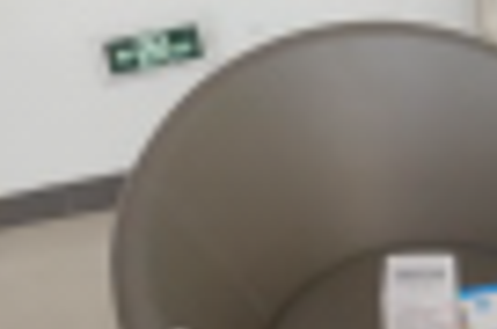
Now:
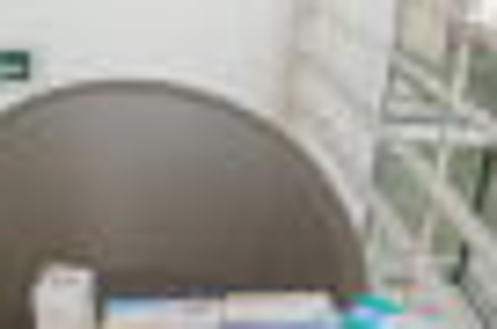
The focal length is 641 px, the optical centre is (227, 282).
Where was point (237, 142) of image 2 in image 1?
[483, 77]
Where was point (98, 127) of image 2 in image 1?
[322, 81]
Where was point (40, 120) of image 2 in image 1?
[251, 82]
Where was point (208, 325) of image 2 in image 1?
out of view
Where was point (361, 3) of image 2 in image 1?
out of view
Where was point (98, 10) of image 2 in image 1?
out of view
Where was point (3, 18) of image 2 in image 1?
out of view
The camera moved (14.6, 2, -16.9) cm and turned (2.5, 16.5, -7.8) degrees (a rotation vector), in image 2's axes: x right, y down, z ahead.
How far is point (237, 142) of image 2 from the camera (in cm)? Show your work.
Same point in image 1: (483, 77)
Lens distortion: too large to triangulate
Depth ≈ 119.9 cm
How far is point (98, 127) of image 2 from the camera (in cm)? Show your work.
Same point in image 1: (322, 81)
Lens distortion: too large to triangulate
Depth ≈ 115.9 cm
